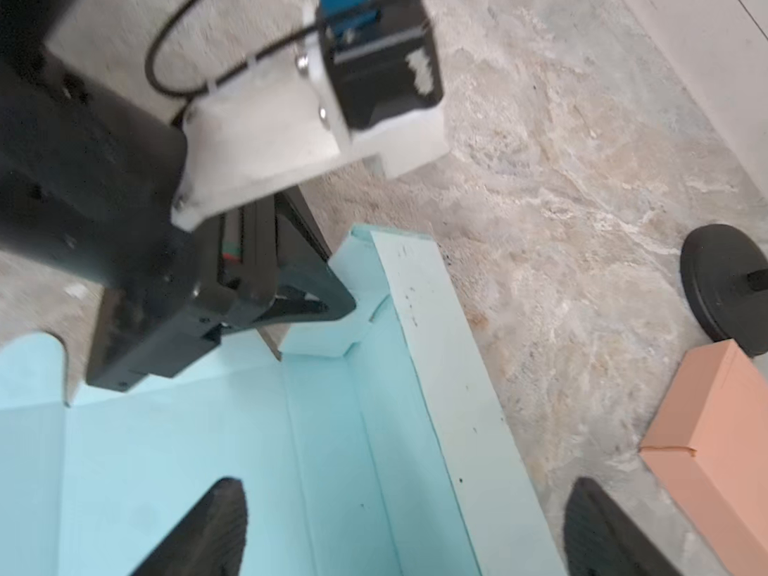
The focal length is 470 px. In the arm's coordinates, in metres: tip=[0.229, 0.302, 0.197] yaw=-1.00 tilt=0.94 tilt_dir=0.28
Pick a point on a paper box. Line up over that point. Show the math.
Paper box: at (329, 456)
Going straight down, the gripper lands at: (267, 480)
Error right in the picture ≈ 0.031 m
Error up in the picture ≈ 0.010 m
Picture right, in the arm's axes = (cos(yaw), sin(yaw)) = (cos(-1.00), sin(-1.00)) = (0.540, -0.841)
Picture up, in the arm's axes = (-sin(yaw), cos(yaw)) = (0.841, 0.540)
Move = error right × picture right + error up × picture up = 0.031 × (0.540, -0.841) + 0.010 × (0.841, 0.540) = (0.025, -0.021) m
Goal = tip + move = (0.229, 0.302) + (0.025, -0.021) = (0.254, 0.281) m
Distance to move = √(0.025² + (-0.021)²) = 0.033 m
Lined up before the move (within 0.02 m)? 0.033 ≥ 0.02, so no
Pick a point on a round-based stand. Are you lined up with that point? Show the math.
Round-based stand: at (737, 312)
Going straight down, the gripper lands at: (267, 480)
Error right in the picture ≈ 0.388 m
Error up in the picture ≈ 0.114 m
Picture right, in the arm's axes = (cos(yaw), sin(yaw)) = (cos(-1.00), sin(-1.00)) = (0.540, -0.841)
Picture up, in the arm's axes = (-sin(yaw), cos(yaw)) = (0.841, 0.540)
Move = error right × picture right + error up × picture up = 0.388 × (0.540, -0.841) + 0.114 × (0.841, 0.540) = (0.305, -0.265) m
Goal = tip + move = (0.229, 0.302) + (0.305, -0.265) = (0.534, 0.037) m
Distance to move = √(0.305² + (-0.265)²) = 0.404 m
Lined up (within 0.02 m)? 0.404 ≥ 0.02, so no
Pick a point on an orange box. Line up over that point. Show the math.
Orange box: at (751, 477)
Going straight down, the gripper lands at: (267, 480)
Error right in the picture ≈ 0.323 m
Error up in the picture ≈ -0.004 m
Picture right, in the arm's axes = (cos(yaw), sin(yaw)) = (cos(-1.00), sin(-1.00)) = (0.540, -0.841)
Picture up, in the arm's axes = (-sin(yaw), cos(yaw)) = (0.841, 0.540)
Move = error right × picture right + error up × picture up = 0.323 × (0.540, -0.841) + (-0.004) × (0.841, 0.540) = (0.171, -0.274) m
Goal = tip + move = (0.229, 0.302) + (0.171, -0.274) = (0.400, 0.028) m
Distance to move = √(0.171² + (-0.274)²) = 0.323 m
Lined up before the move (within 0.02 m)? 0.323 ≥ 0.02, so no
